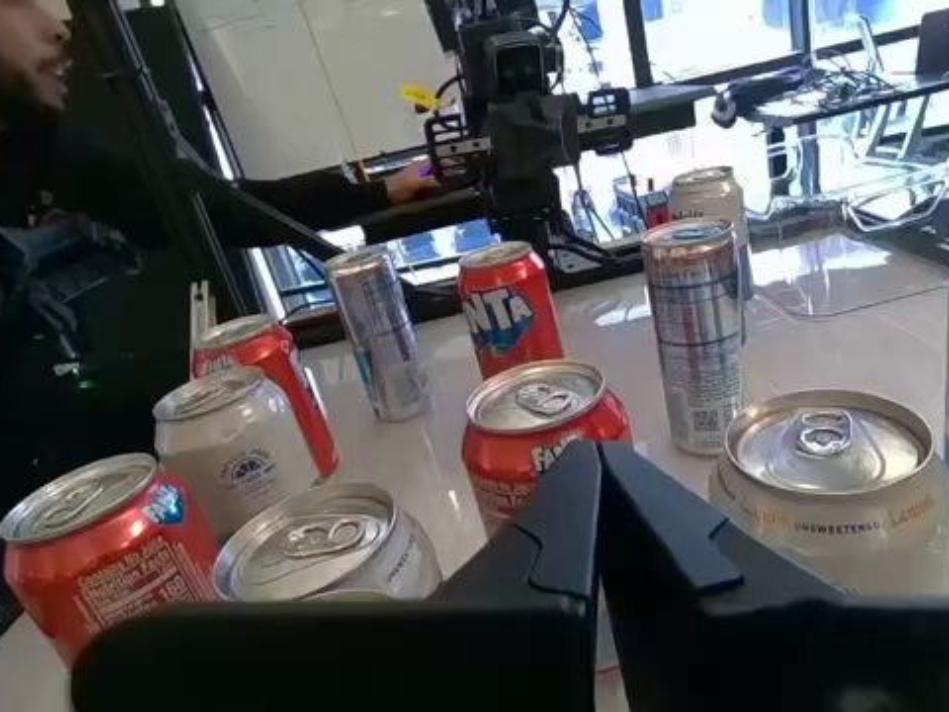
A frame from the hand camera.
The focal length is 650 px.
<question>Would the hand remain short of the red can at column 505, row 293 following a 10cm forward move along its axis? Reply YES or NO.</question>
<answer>YES.</answer>
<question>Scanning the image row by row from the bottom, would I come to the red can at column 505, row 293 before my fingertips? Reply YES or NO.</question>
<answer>NO.</answer>
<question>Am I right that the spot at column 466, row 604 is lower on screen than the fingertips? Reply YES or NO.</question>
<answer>YES.</answer>
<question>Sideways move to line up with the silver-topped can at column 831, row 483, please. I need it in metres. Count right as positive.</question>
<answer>0.063</answer>
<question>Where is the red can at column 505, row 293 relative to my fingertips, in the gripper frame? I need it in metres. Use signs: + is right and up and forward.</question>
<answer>[-0.037, -0.061, 0.335]</answer>
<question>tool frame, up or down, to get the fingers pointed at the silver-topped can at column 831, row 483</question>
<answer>down</answer>
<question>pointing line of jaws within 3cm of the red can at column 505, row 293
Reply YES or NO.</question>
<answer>NO.</answer>
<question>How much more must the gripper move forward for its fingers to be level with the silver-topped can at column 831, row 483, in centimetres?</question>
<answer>4.6</answer>
